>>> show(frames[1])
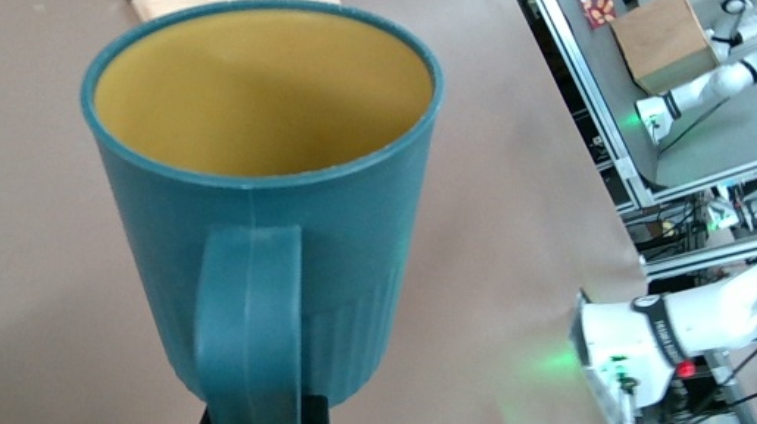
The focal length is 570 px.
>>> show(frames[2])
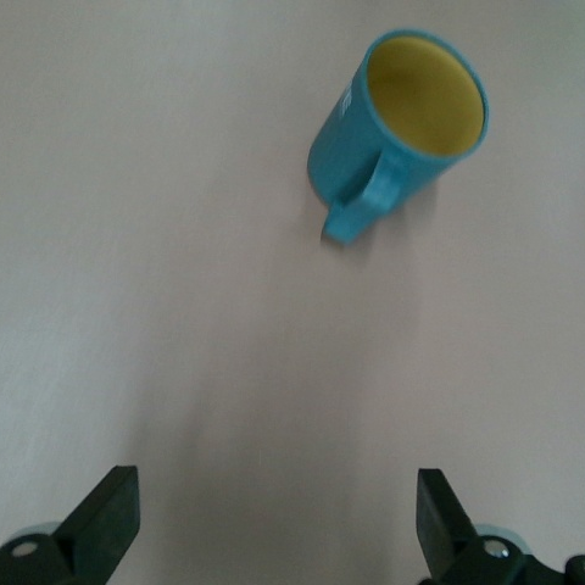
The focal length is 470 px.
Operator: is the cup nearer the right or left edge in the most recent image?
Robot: right
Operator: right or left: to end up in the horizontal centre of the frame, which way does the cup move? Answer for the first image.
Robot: right
